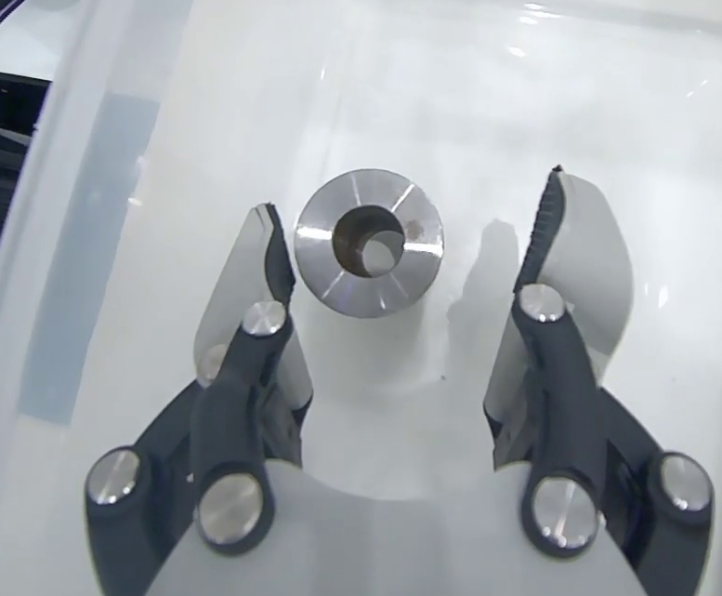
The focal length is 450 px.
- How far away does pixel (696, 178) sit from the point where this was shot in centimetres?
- approximately 13.9 centimetres
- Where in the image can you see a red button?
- The camera can't see the red button from here.
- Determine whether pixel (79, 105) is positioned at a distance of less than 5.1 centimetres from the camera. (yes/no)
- no
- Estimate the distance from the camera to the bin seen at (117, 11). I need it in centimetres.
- approximately 7.4 centimetres
